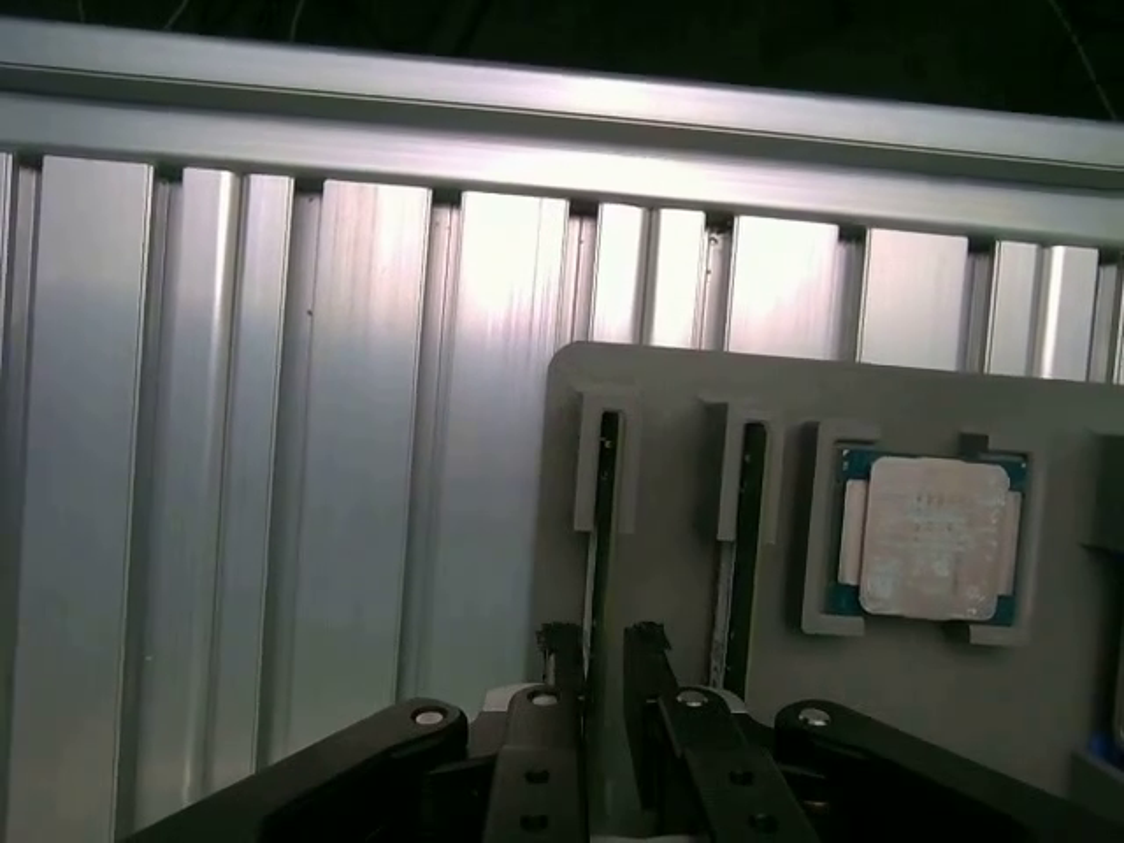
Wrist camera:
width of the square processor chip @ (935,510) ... 39 millimeters
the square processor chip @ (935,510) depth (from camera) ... 184 millimeters
